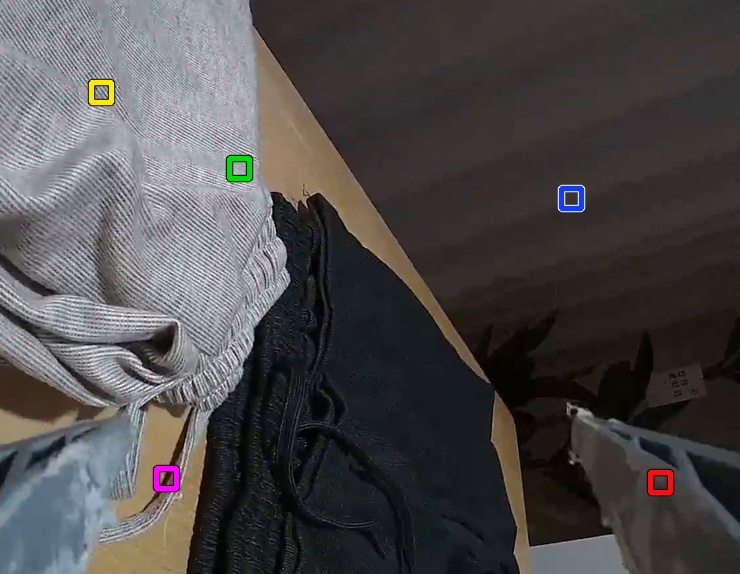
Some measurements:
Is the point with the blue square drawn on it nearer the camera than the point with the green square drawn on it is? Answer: No
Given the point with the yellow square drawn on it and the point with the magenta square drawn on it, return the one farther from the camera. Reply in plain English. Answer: The point with the magenta square drawn on it is deeper.
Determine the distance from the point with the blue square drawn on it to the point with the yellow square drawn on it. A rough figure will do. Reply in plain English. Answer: Estimated: 120 cm.
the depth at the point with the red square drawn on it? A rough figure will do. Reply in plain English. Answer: Estimated at 9 cm.
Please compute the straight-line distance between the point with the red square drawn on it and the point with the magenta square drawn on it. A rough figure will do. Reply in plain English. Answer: Around 24 cm.
